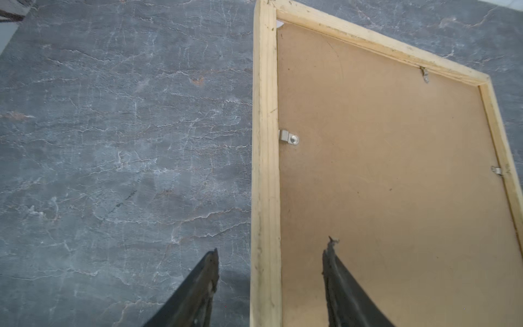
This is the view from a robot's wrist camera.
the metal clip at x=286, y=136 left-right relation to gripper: right
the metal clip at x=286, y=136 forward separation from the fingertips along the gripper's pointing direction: 7.6 centimetres
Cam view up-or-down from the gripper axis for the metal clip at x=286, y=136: up
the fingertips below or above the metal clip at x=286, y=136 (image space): below
